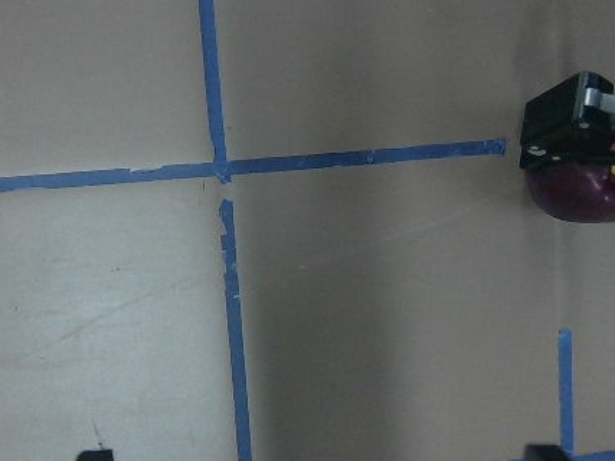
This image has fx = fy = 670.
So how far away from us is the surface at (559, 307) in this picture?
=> 49.8 centimeters
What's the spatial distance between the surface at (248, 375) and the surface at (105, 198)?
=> 16.1 centimeters
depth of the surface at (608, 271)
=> 49.8 centimeters
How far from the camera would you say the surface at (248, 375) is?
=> 48.0 centimeters
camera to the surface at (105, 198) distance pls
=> 45.2 centimeters
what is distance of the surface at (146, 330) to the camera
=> 46.8 centimeters
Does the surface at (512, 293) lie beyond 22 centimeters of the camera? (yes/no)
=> yes
